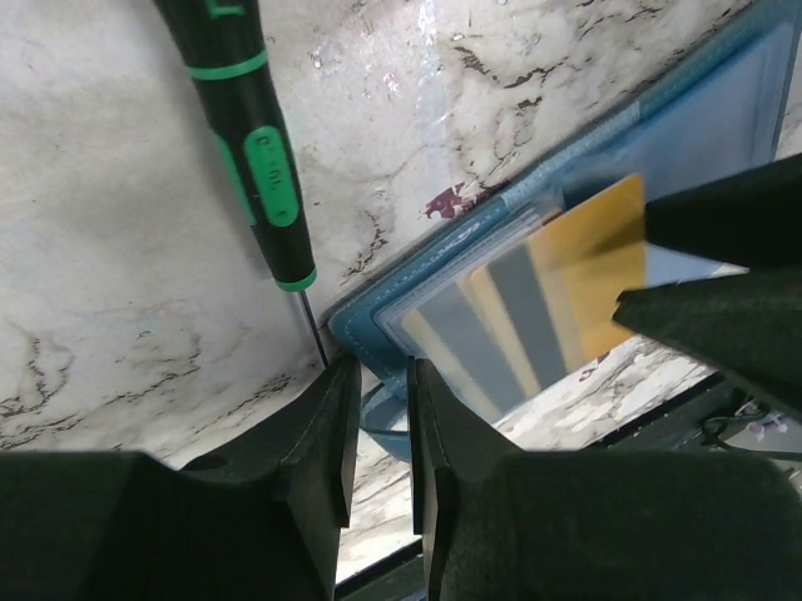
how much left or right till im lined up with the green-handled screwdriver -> From here, 0.02 m to the left.
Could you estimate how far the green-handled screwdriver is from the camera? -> Depth: 0.07 m.
